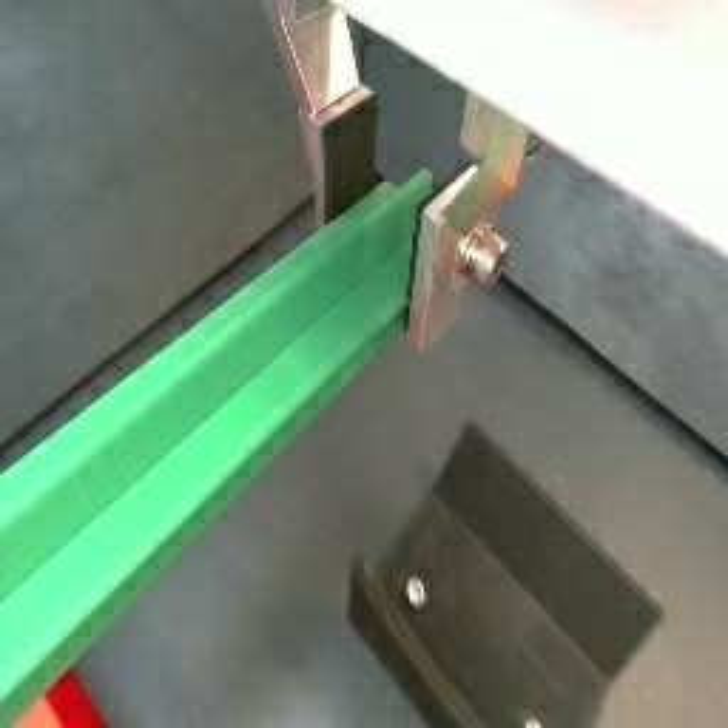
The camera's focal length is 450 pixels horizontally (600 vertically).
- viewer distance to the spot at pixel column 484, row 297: 0.358m
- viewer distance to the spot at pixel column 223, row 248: 0.350m
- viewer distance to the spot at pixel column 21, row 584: 0.095m
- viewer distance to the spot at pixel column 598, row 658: 0.234m
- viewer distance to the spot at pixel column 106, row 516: 0.104m
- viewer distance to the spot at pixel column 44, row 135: 0.281m
